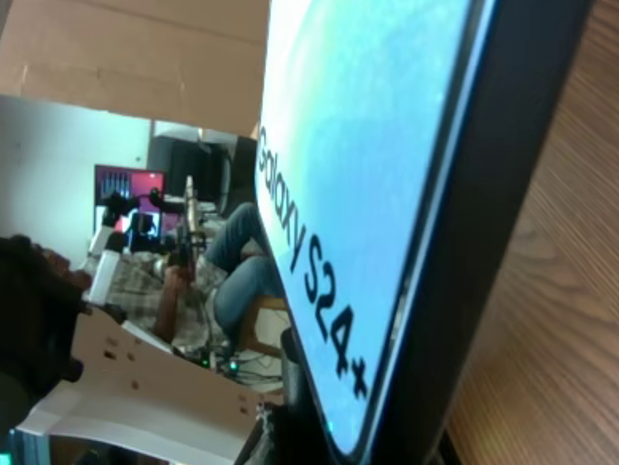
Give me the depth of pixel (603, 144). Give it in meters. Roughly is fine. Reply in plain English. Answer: Looking through the camera, pixel (603, 144) is about 0.34 meters away.
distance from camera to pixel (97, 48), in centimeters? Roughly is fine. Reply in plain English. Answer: The depth of pixel (97, 48) is 74 centimeters.
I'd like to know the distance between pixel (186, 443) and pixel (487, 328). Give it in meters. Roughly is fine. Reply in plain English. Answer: Between pixel (186, 443) and pixel (487, 328), the distance is 0.25 meters.
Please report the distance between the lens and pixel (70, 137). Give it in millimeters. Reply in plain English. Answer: Pixel (70, 137) has a depth from the camera of 3739 millimeters.
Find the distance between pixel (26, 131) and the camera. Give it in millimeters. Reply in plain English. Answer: The camera sees pixel (26, 131) at a depth of 3681 millimeters.
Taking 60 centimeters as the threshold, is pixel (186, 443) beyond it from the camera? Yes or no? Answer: No.
